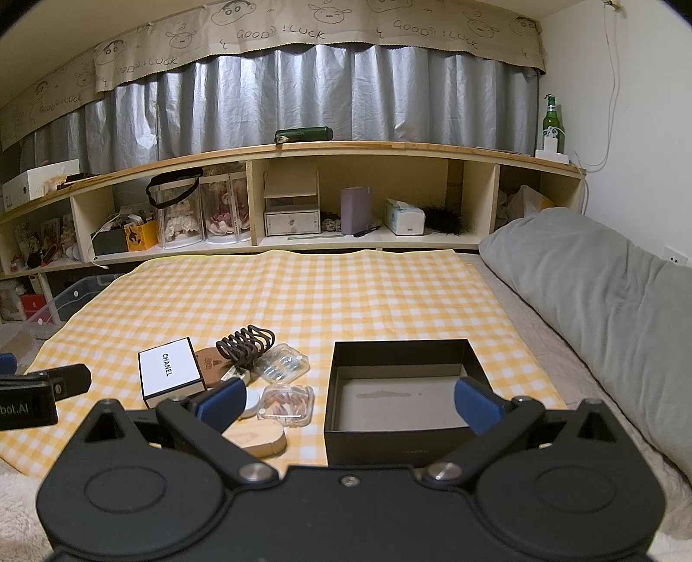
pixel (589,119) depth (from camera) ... 70 centimetres.
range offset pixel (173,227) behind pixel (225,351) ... 43 centimetres.
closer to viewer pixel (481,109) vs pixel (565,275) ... Pixel (565,275).
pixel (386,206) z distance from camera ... 104 centimetres.
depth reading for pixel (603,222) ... 74 centimetres.
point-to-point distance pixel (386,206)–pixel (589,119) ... 78 centimetres.
